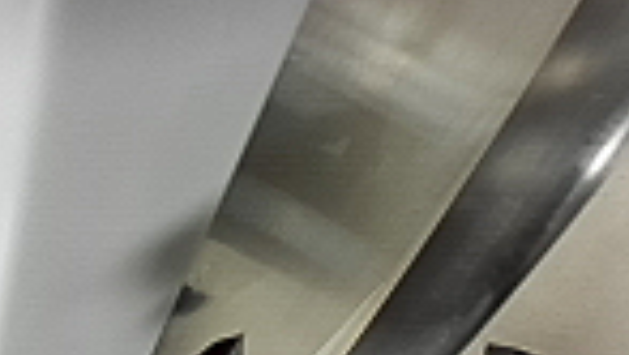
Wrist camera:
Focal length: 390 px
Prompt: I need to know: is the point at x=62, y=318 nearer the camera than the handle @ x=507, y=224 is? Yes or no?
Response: yes

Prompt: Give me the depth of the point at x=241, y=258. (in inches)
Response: around 5.7 inches

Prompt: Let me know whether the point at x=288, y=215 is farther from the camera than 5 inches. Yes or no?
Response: yes

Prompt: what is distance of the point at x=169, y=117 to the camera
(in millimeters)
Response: around 67 millimeters

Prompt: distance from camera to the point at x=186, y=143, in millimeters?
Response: around 74 millimeters

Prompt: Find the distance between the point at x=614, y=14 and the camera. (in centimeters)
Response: around 12.7 centimeters

